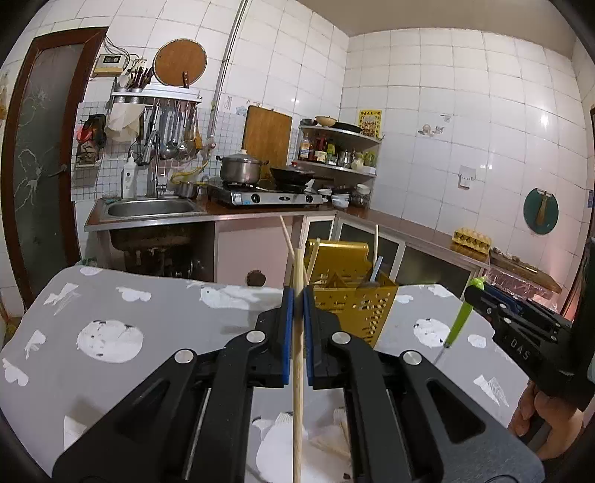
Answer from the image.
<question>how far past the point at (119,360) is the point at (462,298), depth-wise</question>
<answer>81.1 centimeters.</answer>
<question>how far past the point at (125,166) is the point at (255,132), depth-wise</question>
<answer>57.9 centimeters.</answer>
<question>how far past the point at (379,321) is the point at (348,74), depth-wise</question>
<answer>165.2 centimeters.</answer>
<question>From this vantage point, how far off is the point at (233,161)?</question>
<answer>121.7 centimeters.</answer>
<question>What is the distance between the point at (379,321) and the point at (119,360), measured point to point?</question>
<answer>39.7 centimeters.</answer>
